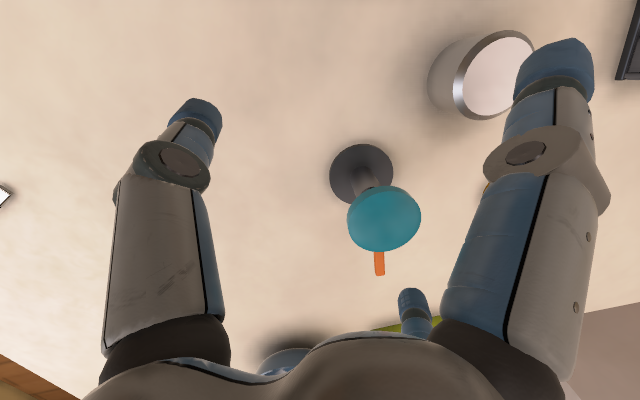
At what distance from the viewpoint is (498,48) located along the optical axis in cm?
17.8

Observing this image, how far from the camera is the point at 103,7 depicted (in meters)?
0.199

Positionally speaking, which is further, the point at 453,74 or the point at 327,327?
the point at 327,327

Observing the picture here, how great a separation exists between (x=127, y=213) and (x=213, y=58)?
0.218 metres

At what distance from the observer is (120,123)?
0.802 ft

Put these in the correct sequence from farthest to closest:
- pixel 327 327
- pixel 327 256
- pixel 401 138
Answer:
pixel 327 327 → pixel 327 256 → pixel 401 138

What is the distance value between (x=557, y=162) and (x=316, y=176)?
0.236m

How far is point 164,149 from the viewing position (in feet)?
0.238

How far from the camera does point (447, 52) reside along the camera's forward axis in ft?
0.696

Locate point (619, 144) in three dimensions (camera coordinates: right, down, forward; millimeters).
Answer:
(356, -66, 278)

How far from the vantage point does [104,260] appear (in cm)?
33.1

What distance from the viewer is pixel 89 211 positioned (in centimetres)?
29.2

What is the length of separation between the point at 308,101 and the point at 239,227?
0.183 m

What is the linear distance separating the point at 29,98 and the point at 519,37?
440 millimetres

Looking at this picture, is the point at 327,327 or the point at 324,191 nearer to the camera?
the point at 324,191

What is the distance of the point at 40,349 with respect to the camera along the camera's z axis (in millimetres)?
422

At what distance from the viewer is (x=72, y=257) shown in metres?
0.326

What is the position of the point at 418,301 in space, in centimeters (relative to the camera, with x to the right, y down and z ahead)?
(6.9, 7.2, 16.5)

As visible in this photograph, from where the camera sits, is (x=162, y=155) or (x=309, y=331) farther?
(x=309, y=331)

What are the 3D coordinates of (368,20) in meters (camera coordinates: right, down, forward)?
(0.044, -0.162, 0.211)

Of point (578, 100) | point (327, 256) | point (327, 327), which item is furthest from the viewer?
point (327, 327)

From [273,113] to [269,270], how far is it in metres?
0.226

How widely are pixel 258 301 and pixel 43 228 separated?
0.299 m
